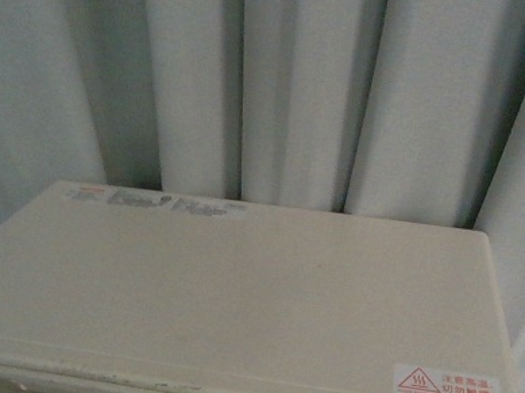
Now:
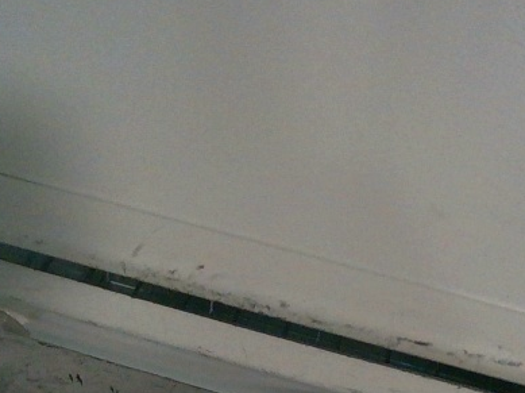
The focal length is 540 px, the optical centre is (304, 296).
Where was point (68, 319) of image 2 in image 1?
out of view
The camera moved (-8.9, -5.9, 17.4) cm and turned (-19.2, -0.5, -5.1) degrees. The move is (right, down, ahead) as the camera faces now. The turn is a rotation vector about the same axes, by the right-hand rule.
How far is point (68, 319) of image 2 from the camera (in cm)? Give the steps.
Match in image 1: out of view, so can't triangulate
Depth by eye ~ 10.1 cm
